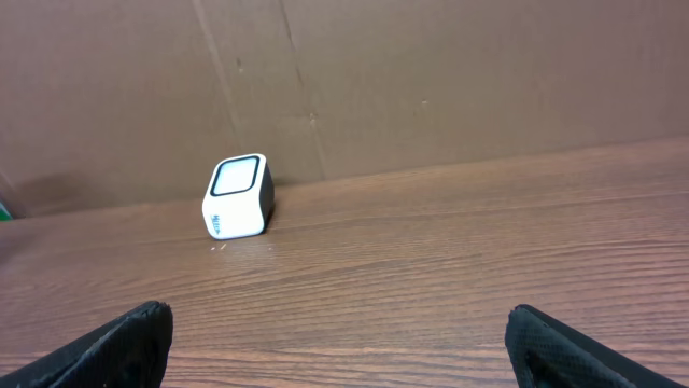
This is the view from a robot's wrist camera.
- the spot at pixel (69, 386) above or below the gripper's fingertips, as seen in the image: below
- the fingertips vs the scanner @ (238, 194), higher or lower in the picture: lower
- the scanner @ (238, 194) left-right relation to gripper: left
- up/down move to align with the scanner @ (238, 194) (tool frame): down by 14.4 cm
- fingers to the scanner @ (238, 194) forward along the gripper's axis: 39.1 cm
